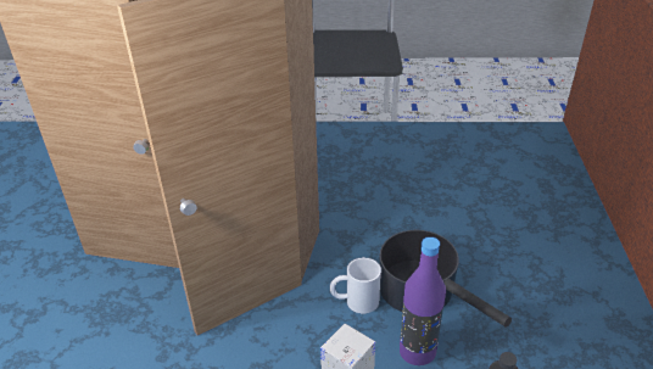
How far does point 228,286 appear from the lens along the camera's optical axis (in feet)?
4.342

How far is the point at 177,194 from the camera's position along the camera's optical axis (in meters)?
1.132

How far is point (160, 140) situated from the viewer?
105.9 centimetres

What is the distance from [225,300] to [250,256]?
0.362 feet

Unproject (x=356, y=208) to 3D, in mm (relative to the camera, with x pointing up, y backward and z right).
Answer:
(-63, -1659, 76)

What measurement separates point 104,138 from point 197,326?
1.360ft

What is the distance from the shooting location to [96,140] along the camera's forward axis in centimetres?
131.7

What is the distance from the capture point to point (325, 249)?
1.546 m

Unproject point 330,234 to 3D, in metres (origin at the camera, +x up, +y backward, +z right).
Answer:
(-0.122, -1.586, 0.011)

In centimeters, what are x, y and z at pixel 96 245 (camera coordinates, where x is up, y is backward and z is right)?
(-14.0, -151.6, -51.7)

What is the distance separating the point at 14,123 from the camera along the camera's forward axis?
6.505 feet

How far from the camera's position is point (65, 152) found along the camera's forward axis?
1.357 metres

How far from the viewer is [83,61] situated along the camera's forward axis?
1.207 meters

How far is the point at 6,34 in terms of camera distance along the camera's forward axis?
120.9cm
